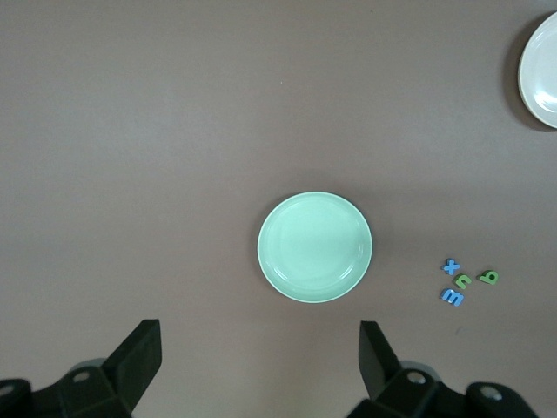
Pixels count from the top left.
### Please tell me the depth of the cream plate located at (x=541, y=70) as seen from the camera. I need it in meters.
Roughly 0.57 meters.

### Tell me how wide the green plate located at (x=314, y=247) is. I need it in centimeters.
Roughly 20 centimeters.

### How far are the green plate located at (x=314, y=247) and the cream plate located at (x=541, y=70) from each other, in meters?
Roughly 0.49 meters.

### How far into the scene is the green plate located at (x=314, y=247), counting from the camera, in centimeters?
Roughly 61 centimeters.

